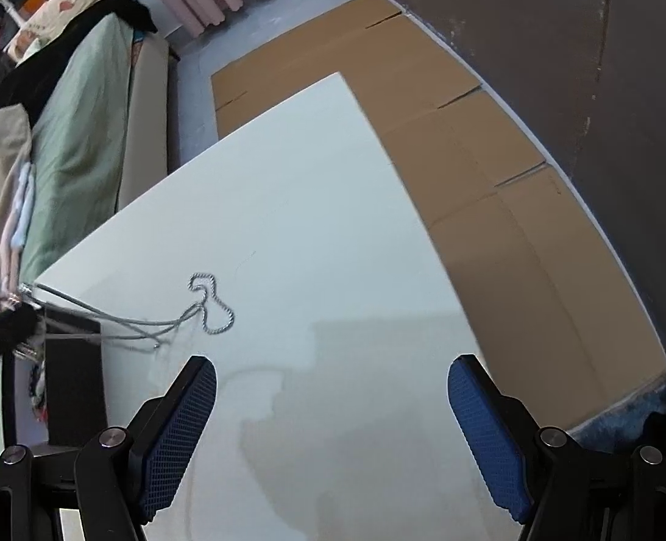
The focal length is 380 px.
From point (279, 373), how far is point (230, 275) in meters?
0.078

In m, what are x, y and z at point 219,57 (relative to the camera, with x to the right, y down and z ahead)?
(-0.442, -0.827, 1.246)

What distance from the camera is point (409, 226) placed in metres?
0.206

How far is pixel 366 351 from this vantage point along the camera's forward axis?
192 mm

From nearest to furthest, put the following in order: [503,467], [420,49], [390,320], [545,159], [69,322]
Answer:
[503,467] < [390,320] < [69,322] < [545,159] < [420,49]

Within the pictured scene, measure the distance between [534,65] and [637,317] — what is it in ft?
1.542

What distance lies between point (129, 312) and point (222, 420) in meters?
0.133

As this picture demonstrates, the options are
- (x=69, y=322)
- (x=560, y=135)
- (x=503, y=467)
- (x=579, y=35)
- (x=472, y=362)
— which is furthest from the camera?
(x=560, y=135)

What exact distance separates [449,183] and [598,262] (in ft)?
1.076

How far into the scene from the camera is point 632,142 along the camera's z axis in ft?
1.209

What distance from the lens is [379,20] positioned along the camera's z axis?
982mm

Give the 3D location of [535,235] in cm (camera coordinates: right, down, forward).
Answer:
(36.4, -6.1, 60.5)

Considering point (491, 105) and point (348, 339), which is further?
point (491, 105)

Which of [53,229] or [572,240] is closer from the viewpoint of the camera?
[53,229]

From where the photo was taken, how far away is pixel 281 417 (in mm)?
198

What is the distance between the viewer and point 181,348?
9.55 inches

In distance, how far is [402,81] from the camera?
2.784ft

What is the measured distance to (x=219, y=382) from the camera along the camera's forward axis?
0.221 meters

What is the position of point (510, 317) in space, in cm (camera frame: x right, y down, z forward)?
(29.7, 8.0, 57.8)

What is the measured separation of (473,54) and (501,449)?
90.0 cm

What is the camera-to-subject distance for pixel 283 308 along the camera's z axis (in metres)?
0.222

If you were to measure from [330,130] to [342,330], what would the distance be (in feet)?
0.470

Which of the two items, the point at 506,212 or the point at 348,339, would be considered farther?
the point at 506,212
